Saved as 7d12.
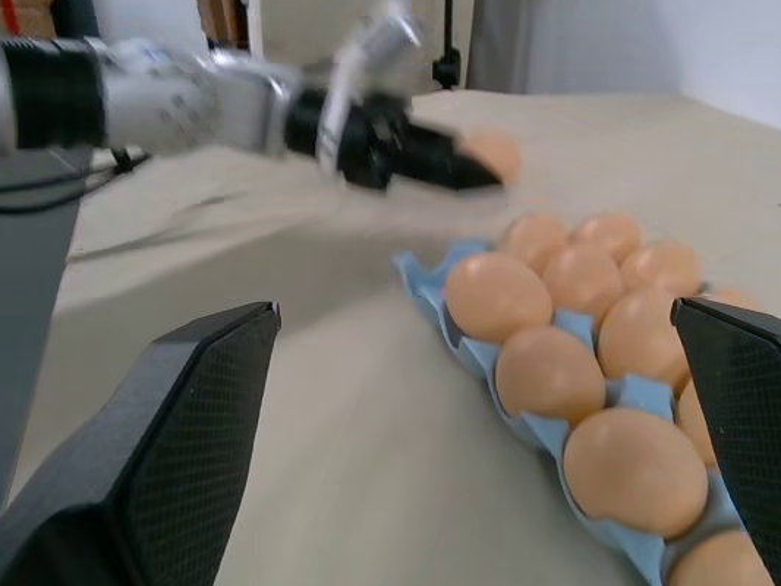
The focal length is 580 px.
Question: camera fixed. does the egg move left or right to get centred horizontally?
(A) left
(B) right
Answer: A

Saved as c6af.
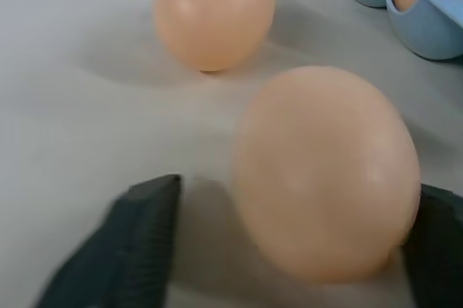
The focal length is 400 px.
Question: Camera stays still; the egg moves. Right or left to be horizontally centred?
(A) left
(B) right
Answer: A

